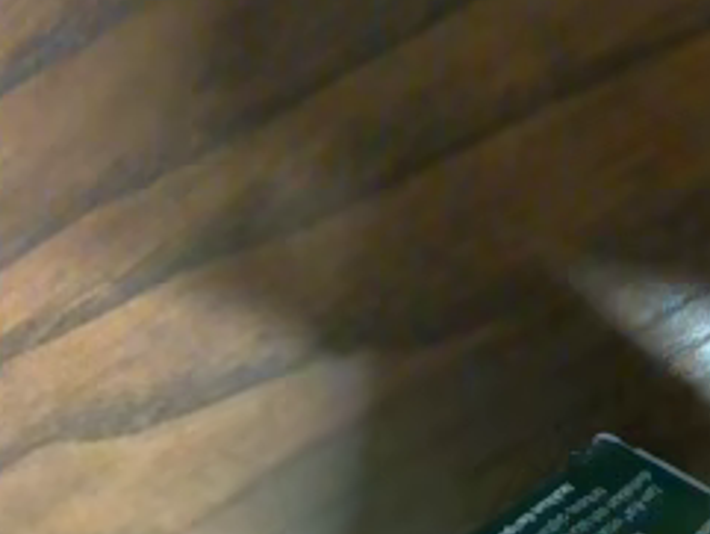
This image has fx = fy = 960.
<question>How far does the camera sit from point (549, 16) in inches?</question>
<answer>4.2 inches.</answer>
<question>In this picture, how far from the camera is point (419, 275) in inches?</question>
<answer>4.8 inches.</answer>
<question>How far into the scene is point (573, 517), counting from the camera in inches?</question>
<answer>4.0 inches.</answer>
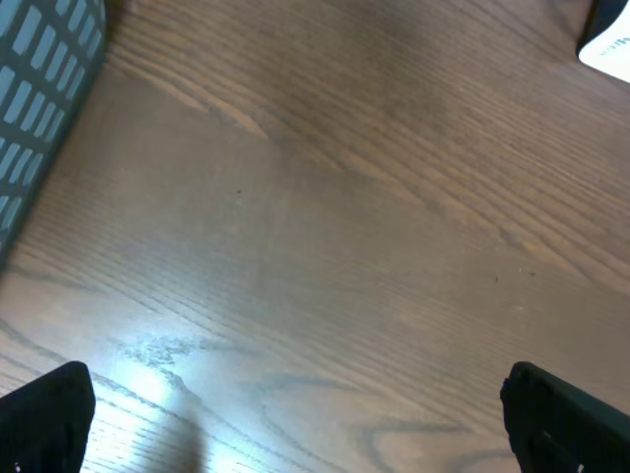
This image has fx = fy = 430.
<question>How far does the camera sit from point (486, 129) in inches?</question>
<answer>16.8 inches.</answer>
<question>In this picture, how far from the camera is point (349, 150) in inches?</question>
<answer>15.9 inches.</answer>
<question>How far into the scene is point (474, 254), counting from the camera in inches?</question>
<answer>16.6 inches.</answer>
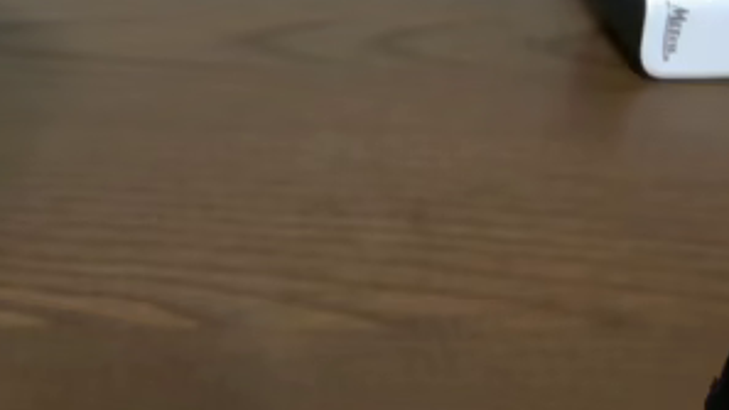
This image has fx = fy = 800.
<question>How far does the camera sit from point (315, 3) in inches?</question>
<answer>22.4 inches.</answer>
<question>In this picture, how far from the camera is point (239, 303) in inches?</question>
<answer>13.4 inches.</answer>
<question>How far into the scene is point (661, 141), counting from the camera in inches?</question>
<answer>17.7 inches.</answer>
